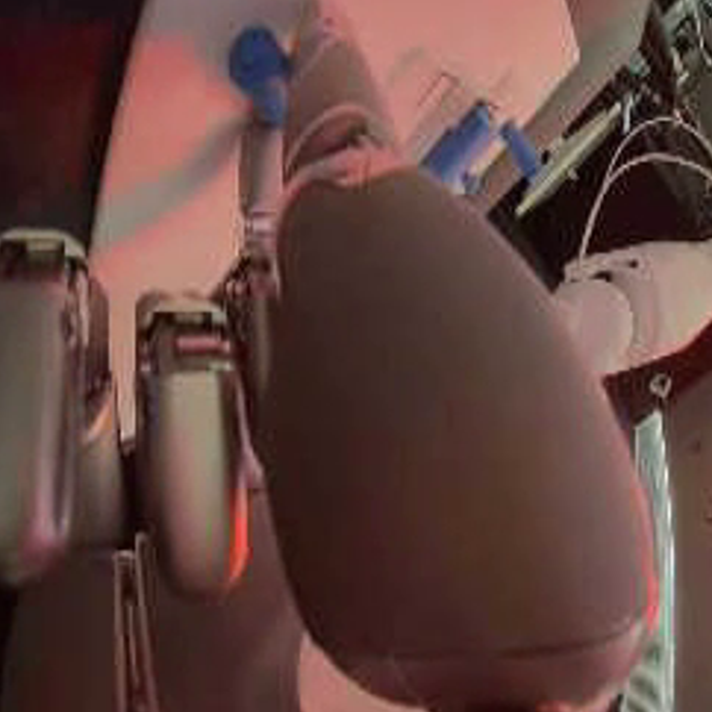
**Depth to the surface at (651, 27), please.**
19.8 inches, roughly.

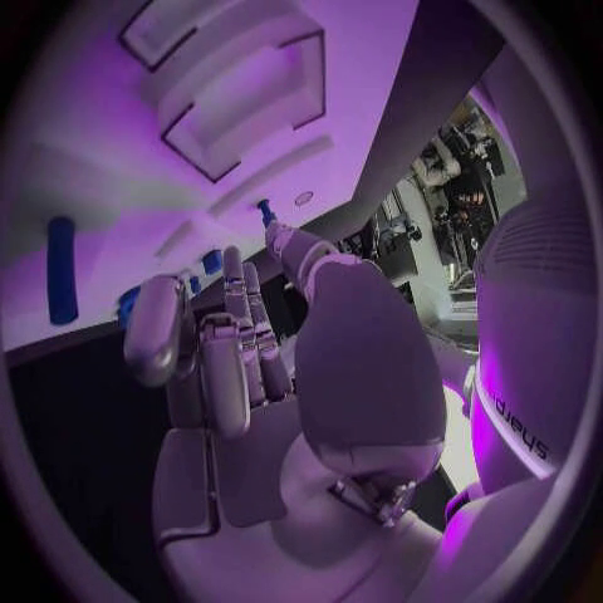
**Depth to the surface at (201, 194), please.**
4.0 inches, roughly.

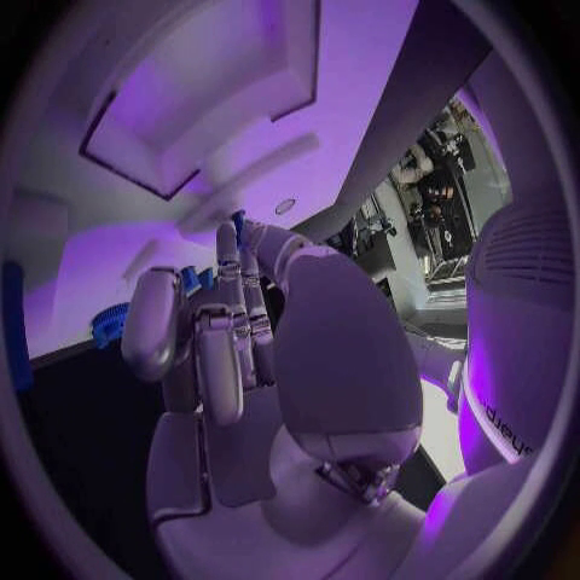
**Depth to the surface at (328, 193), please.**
7.8 inches, roughly.

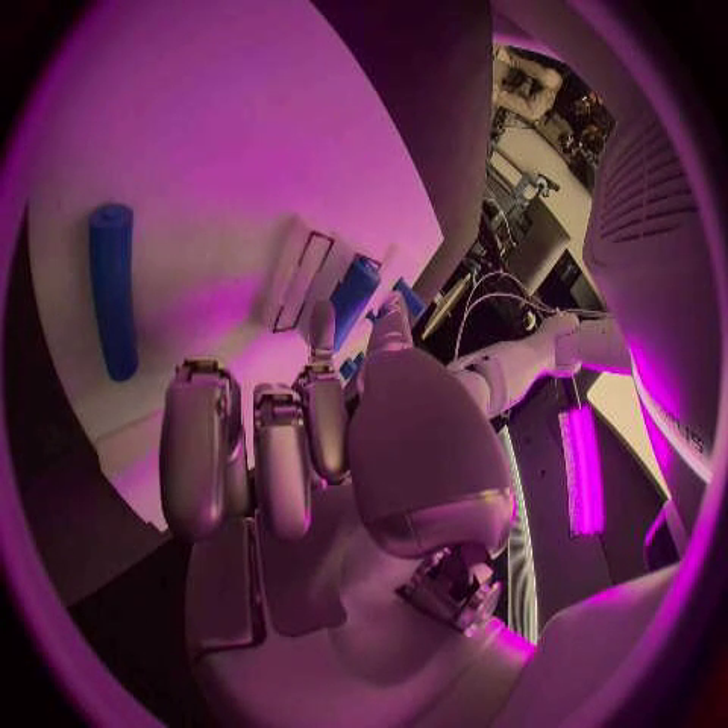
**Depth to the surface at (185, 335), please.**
3.1 inches, roughly.

